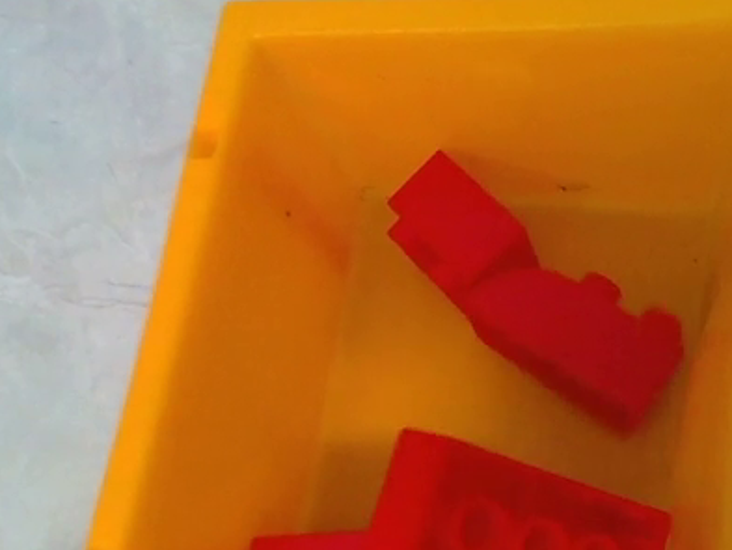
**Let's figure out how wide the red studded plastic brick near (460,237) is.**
That'd be about 0.034m.

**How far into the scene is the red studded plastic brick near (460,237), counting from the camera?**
0.179m.

